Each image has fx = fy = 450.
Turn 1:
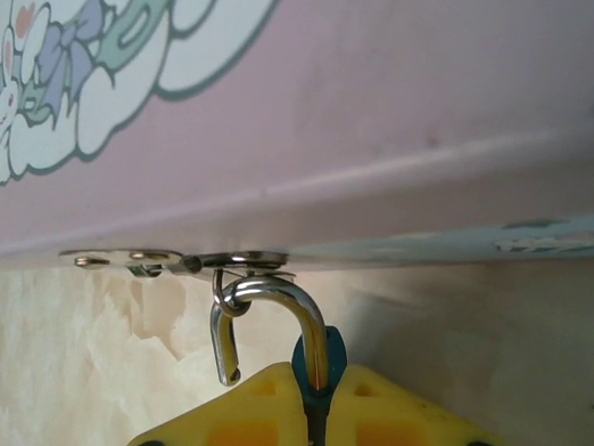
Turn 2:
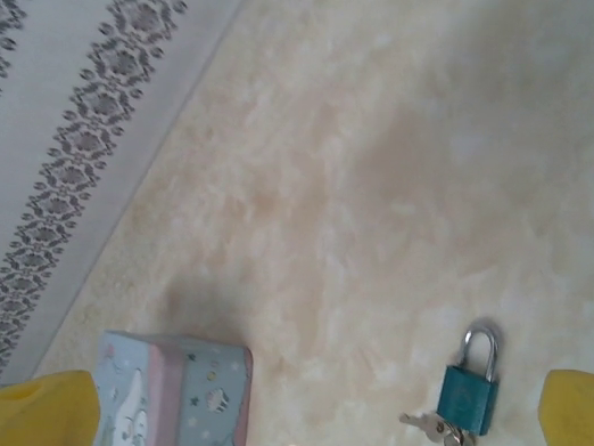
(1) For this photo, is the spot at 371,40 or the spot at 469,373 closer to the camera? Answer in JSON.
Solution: {"answer": "spot at 469,373"}
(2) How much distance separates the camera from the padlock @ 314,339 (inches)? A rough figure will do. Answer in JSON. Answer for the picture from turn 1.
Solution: {"answer_in": 3}
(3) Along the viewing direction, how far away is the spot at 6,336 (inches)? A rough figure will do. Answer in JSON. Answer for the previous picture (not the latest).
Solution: {"answer_in": 11}
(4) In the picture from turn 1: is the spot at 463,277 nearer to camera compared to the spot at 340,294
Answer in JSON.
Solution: {"answer": true}
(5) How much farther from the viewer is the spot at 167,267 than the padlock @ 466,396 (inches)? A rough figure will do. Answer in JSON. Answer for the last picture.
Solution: {"answer_in": 11}
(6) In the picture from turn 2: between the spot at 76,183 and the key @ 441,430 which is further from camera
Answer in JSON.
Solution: {"answer": "spot at 76,183"}
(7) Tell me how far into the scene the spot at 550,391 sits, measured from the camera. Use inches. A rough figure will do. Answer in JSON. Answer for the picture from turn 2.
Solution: {"answer_in": 3}
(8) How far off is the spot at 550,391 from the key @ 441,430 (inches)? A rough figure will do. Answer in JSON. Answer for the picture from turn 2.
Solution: {"answer_in": 6}
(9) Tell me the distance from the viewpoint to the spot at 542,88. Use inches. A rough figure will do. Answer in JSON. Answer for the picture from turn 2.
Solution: {"answer_in": 8}
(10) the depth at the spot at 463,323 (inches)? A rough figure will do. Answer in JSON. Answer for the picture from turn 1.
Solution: {"answer_in": 4}
